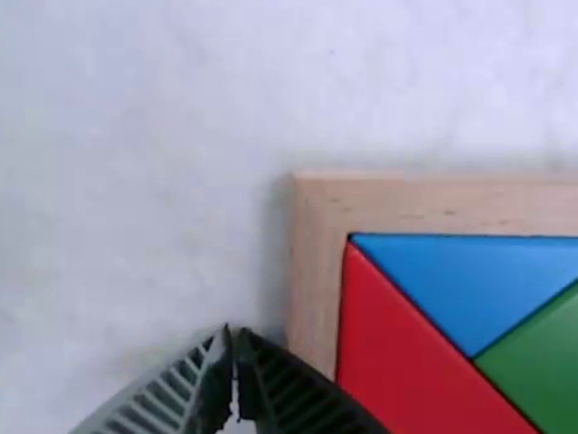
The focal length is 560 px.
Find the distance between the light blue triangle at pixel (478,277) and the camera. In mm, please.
The light blue triangle at pixel (478,277) lies at roughly 101 mm from the camera.
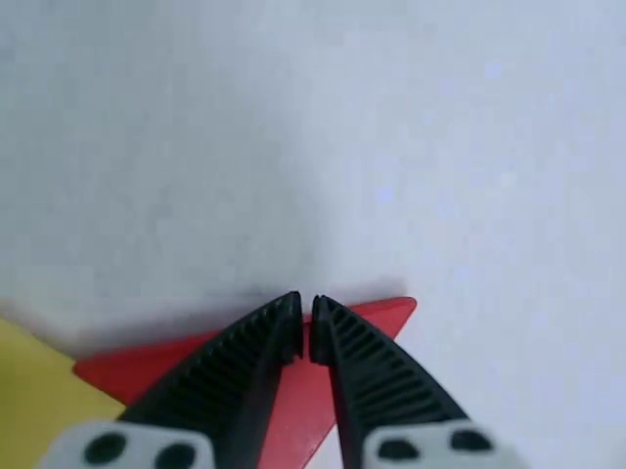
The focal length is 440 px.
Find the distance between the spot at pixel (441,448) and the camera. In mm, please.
The spot at pixel (441,448) lies at roughly 73 mm from the camera.
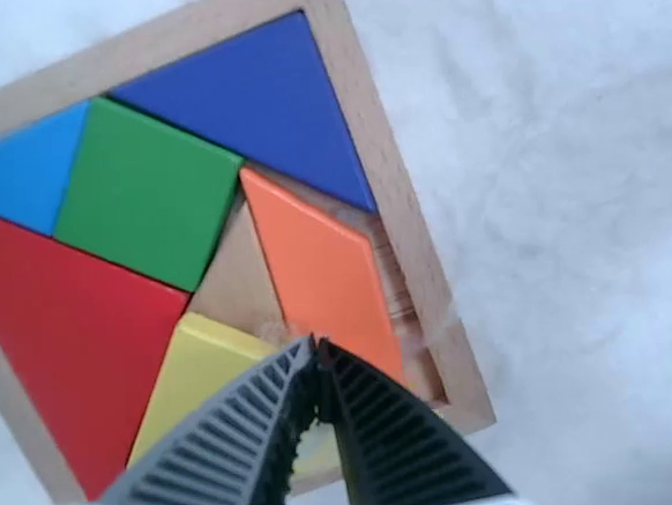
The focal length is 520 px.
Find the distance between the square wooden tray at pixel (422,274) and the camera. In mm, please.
The square wooden tray at pixel (422,274) lies at roughly 133 mm from the camera.
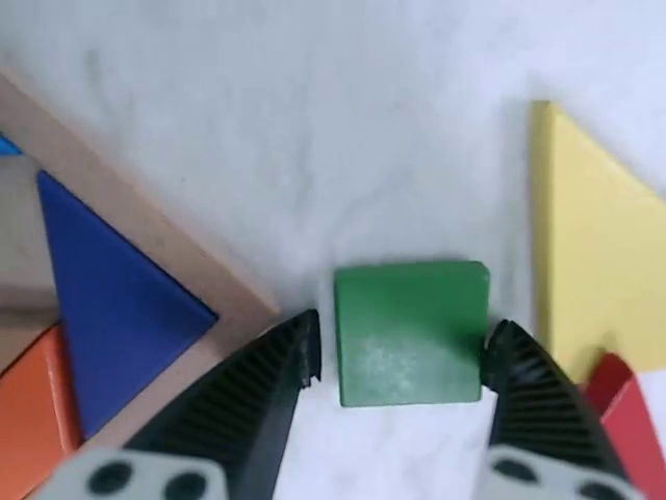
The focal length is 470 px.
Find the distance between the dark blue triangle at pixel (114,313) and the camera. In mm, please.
The dark blue triangle at pixel (114,313) lies at roughly 106 mm from the camera.
